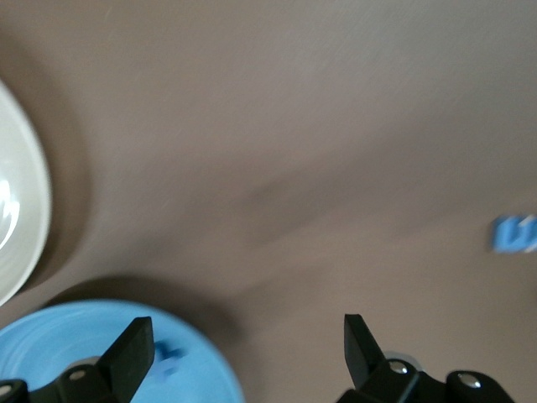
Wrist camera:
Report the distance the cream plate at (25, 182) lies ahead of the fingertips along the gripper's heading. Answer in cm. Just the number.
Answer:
5.5
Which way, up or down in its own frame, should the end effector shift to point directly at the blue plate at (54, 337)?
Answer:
down
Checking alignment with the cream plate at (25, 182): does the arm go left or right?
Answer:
left
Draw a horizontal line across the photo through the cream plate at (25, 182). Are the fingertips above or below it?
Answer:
Below.
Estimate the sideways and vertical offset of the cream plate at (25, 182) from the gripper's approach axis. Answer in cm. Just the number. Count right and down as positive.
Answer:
(-14.8, -6.7)
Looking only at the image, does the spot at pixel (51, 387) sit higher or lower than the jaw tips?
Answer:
Lower.
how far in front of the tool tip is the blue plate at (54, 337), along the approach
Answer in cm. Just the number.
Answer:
6.5
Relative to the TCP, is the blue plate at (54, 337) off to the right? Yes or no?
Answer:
No.
